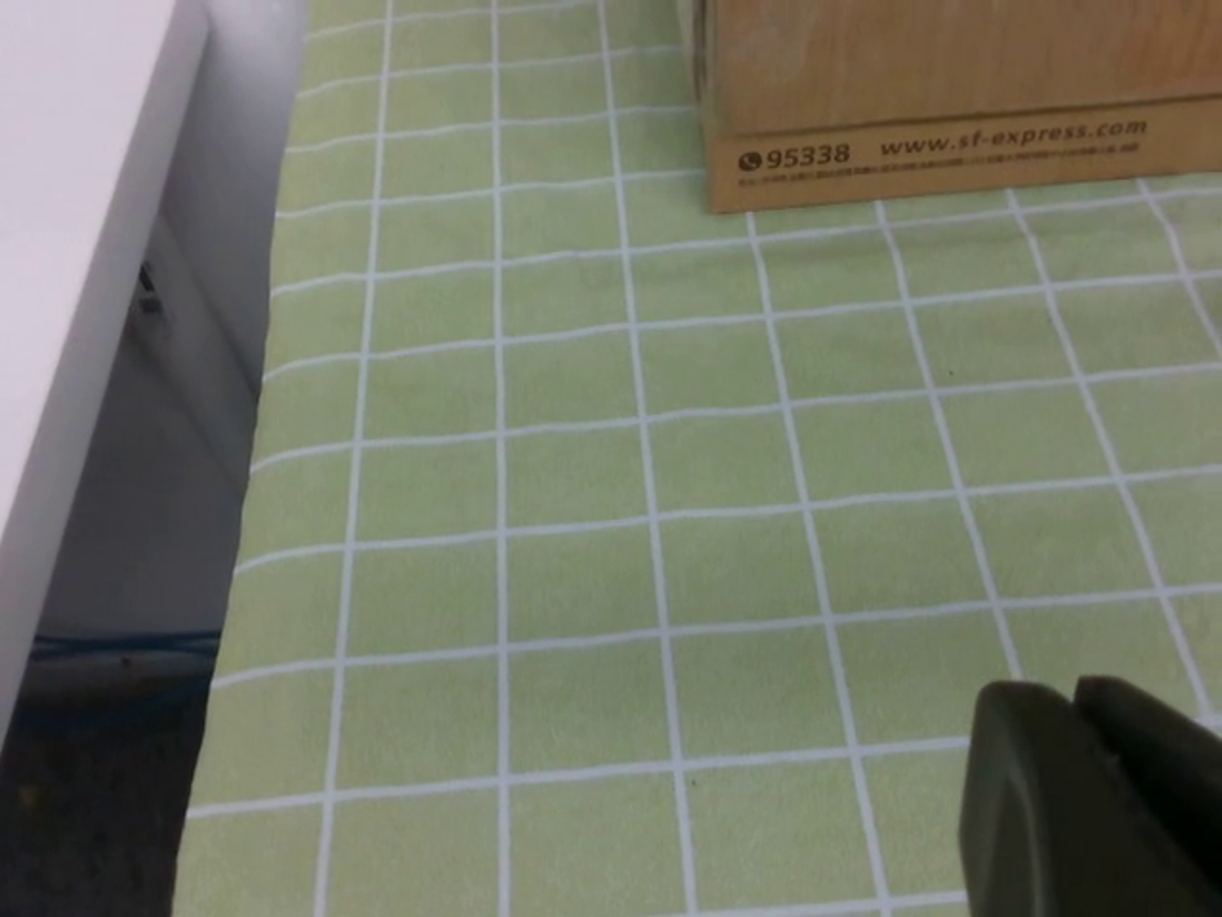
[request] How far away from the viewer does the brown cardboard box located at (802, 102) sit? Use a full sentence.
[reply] From the lens, the brown cardboard box located at (802, 102) is about 427 mm away.
